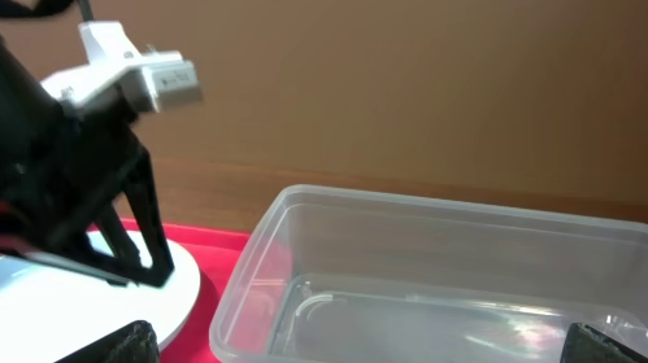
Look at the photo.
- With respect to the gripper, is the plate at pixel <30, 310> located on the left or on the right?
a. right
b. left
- b. left
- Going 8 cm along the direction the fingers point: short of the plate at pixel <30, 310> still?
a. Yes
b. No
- a. Yes
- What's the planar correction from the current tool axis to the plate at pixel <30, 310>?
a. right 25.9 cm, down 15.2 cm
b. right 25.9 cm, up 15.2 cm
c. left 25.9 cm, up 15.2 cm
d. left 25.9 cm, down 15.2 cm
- d. left 25.9 cm, down 15.2 cm
